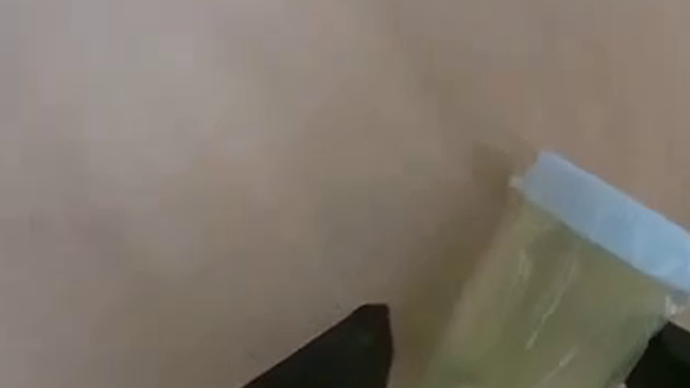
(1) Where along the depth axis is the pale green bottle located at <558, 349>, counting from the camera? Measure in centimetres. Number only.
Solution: 9.6
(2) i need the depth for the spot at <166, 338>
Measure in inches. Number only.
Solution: 4.2
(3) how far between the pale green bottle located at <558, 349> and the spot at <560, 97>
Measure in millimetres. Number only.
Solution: 36
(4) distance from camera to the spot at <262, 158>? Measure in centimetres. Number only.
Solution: 10.2
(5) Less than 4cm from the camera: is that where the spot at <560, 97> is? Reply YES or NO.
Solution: NO.
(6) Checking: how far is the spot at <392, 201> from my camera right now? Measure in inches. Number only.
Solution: 4.0
